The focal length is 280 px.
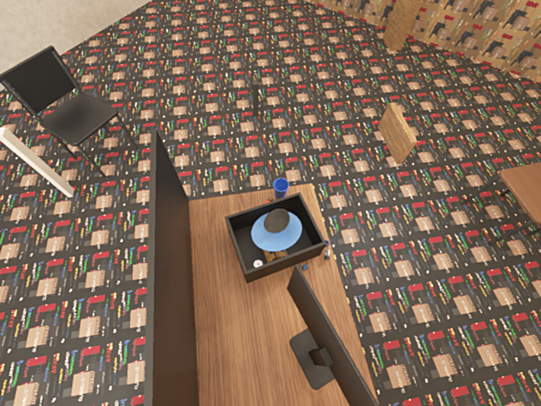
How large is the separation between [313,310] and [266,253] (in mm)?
476

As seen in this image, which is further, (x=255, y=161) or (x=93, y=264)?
(x=255, y=161)

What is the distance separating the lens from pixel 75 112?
2.197 metres

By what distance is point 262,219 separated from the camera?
1417 mm

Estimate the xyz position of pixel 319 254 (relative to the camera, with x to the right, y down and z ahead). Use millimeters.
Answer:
(246, 259, 1413)

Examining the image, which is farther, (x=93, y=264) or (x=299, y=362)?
(x=93, y=264)

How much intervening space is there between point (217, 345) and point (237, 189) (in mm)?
1418

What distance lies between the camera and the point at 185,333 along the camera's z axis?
107.8cm

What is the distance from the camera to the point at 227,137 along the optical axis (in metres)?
2.716

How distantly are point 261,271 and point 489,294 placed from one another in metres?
1.860

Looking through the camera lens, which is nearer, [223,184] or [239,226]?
[239,226]

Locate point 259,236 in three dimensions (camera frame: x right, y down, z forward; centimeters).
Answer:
(-5.1, 16.2, 135.3)

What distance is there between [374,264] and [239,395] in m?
1.393

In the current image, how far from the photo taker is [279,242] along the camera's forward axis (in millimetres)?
1314

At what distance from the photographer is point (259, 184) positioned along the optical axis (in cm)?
246.2

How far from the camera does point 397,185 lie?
2.499m

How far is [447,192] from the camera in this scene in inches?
97.58

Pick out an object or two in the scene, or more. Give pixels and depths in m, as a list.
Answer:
- plate (278, 238): 1.332 m
- cup (281, 186): 1.593 m
- monitor (329, 344): 0.923 m
- bowl (276, 221): 1.392 m
